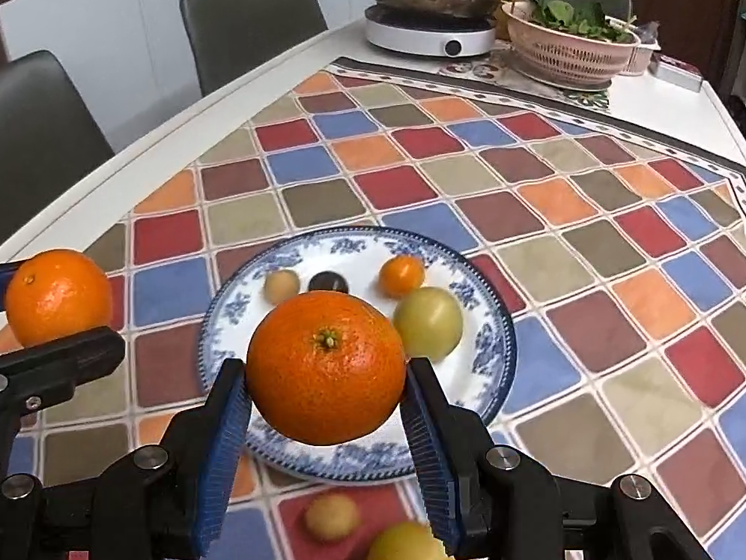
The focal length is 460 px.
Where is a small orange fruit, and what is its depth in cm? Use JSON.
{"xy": [402, 276], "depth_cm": 33.0}
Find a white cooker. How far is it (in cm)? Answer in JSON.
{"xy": [431, 31], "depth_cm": 68.8}
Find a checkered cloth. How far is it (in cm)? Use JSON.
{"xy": [580, 255], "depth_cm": 36.9}
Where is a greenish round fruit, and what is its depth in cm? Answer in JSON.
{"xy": [429, 322], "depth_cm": 28.0}
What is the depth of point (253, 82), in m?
0.699
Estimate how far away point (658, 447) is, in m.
0.228
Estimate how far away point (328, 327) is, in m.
0.107
